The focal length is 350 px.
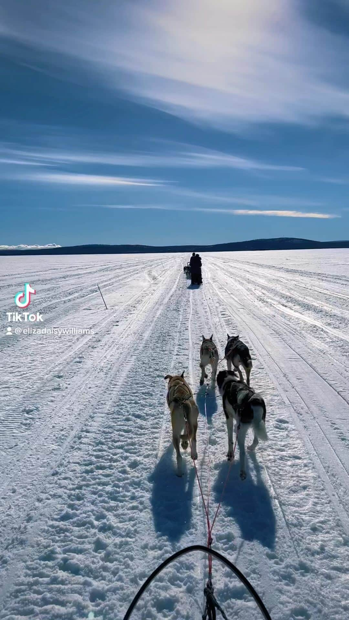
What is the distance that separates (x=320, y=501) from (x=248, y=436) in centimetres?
132

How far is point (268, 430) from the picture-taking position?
4.65 meters

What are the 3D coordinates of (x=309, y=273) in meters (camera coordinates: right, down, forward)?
(9.43, -2.51, 24.62)

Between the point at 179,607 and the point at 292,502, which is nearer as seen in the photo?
the point at 179,607

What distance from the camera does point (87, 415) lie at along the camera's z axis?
5250 millimetres

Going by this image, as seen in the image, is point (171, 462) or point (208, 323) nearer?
point (171, 462)

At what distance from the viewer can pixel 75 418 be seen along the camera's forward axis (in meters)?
5.17

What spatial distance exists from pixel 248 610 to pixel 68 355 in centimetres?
648

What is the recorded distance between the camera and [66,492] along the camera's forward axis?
143 inches

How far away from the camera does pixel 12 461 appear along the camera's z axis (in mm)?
4180

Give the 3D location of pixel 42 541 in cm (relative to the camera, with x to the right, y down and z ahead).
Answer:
(-115, 202, 307)

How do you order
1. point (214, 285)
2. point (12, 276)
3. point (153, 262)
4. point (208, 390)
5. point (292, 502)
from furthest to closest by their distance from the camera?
point (153, 262)
point (12, 276)
point (214, 285)
point (208, 390)
point (292, 502)

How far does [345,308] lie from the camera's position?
12242 mm

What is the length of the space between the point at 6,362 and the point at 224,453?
562 cm

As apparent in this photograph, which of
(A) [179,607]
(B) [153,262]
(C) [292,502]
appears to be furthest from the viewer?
(B) [153,262]

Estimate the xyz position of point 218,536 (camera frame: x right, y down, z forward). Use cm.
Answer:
(38, 196, 306)

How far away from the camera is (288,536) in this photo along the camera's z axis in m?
3.03

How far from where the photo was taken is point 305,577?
2.68 m

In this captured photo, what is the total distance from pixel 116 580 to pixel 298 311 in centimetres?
1063

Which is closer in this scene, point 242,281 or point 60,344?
point 60,344

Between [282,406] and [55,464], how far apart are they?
3.26 m

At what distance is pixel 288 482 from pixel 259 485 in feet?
1.00

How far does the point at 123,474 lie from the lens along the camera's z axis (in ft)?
12.7
